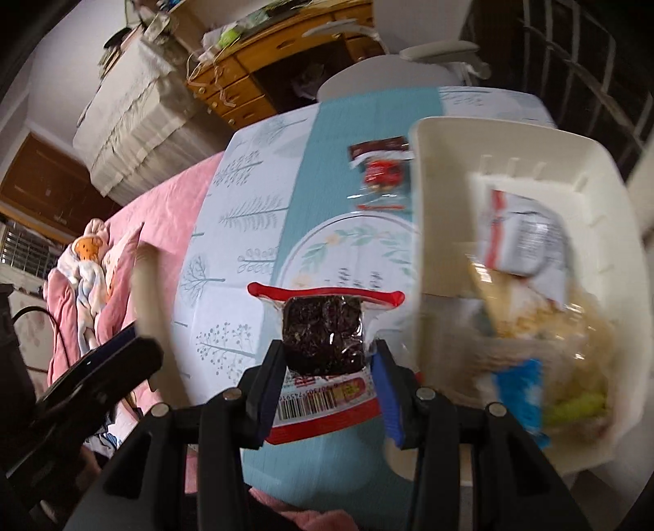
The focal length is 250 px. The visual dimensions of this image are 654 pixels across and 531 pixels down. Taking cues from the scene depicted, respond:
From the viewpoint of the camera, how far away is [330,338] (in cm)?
11.2

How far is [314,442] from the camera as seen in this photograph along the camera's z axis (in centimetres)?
24.3

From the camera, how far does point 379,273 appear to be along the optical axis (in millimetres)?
269

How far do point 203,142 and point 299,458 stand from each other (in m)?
1.596

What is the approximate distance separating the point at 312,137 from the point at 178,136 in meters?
1.329

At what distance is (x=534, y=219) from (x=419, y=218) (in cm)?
9.5

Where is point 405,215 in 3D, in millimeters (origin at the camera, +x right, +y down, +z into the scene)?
(91, -78, 275)

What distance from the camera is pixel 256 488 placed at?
249 mm

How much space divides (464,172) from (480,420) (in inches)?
10.74

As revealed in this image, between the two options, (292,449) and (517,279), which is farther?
(292,449)

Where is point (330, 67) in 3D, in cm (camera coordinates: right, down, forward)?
(1.8, -136.2, 115.4)

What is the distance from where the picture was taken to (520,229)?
0.143 m

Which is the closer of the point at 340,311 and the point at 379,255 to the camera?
the point at 340,311

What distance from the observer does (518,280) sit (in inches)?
6.87

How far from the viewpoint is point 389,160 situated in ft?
0.901

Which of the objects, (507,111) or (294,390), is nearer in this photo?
(294,390)

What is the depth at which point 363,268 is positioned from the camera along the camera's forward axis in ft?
0.912

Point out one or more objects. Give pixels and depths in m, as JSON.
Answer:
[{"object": "white bin", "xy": [442, 172], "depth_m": 0.248}, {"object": "dark snack pack", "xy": [323, 339], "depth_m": 0.112}]
